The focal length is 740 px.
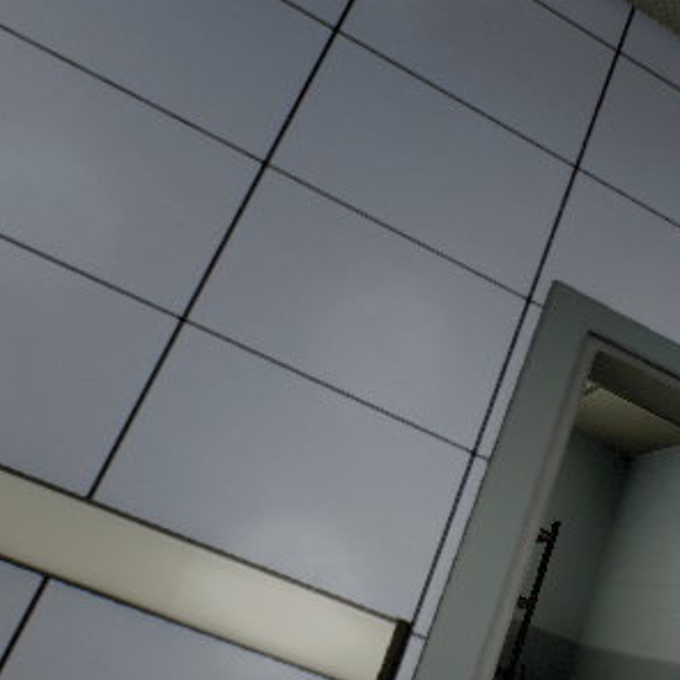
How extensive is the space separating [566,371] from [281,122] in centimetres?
104

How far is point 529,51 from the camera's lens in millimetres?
2349

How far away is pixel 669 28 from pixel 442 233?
1207mm

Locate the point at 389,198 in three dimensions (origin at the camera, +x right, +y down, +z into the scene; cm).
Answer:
(15, -39, 210)

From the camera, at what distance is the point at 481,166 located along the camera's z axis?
2.19 metres

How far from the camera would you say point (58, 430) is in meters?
1.77

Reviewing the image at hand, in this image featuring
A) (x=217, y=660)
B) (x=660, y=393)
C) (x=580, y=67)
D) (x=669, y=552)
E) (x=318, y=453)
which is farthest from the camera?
(x=669, y=552)

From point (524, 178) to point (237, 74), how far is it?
0.86 metres

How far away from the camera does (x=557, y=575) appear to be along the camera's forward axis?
5.68 m

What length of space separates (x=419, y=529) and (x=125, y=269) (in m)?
0.97

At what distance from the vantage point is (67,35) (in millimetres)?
2059

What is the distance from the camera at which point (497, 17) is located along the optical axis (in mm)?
2361

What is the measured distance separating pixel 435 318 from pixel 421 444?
36 centimetres

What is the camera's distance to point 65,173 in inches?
76.8

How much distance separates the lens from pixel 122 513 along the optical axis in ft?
5.51

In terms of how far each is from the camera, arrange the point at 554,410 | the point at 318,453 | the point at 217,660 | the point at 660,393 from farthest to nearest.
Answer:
the point at 660,393 > the point at 554,410 > the point at 318,453 > the point at 217,660

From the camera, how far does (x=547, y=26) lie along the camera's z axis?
2393mm

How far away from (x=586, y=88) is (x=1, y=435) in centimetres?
195

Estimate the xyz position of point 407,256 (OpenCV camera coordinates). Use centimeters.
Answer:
(20, -22, 206)

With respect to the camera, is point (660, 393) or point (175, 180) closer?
point (175, 180)

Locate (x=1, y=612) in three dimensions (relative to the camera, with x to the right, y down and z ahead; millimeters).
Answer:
(-704, 586, 1636)

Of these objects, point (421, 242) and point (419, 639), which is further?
point (421, 242)

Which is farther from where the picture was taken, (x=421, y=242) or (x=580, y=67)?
(x=580, y=67)
